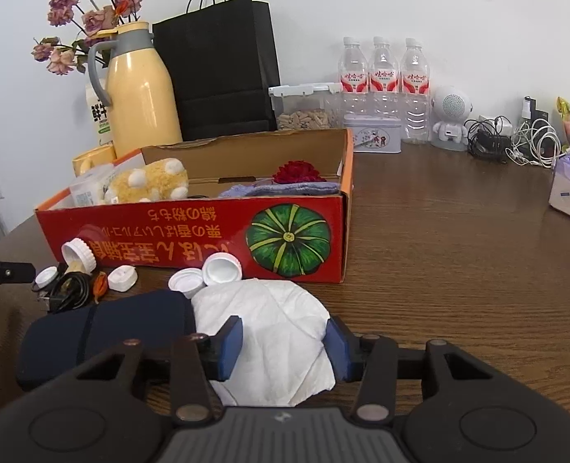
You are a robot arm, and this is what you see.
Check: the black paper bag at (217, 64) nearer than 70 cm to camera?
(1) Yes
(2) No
(1)
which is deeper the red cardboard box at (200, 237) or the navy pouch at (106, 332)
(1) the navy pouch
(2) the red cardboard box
(2)
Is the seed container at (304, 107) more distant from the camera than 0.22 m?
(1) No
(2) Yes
(2)
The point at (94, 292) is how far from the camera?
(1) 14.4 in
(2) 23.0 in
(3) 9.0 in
(3)
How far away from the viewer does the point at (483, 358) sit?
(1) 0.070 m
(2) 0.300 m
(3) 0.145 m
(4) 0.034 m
(3)
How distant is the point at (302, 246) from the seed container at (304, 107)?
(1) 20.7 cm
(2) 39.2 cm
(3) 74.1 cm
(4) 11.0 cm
(2)
